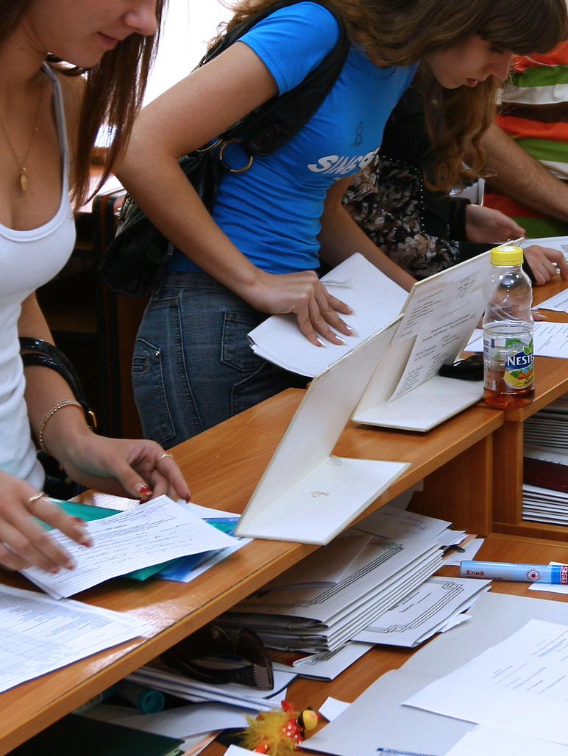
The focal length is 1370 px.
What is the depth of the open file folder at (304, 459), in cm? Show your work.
Endpoints: (397, 319), (283, 540)
Physical size ≈ 28.0 cm
Apparent size = √((397 - 283)² + (540 - 319)²) = 249 px
Distance = focal length · physical size / apparent size = 1370 · 28.0 / 249 = 154.1 cm
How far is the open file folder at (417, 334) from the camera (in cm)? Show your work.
Endpoints: (486, 254), (403, 430)
Physical size ≈ 26.4 cm
Apparent size = √((486 - 403)² + (430 - 254)²) = 195 px
Distance = focal length · physical size / apparent size = 1370 · 26.4 / 195 = 185.5 cm
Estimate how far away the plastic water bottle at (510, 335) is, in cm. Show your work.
Endpoints: (506, 243), (509, 407)
Physical size ≈ 22.7 cm
Apparent size = √((509 - 506)² + (407 - 243)²) = 164 px
Distance = focal length · physical size / apparent size = 1370 · 22.7 / 164 = 189.6 cm
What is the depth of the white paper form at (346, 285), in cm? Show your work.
Endpoints: (273, 364), (388, 277)
Physical size ≈ 21.6 cm
Apparent size = √((388 - 273)² + (364 - 277)²) = 144 px
Distance = focal length · physical size / apparent size = 1370 · 21.6 / 144 = 205.5 cm
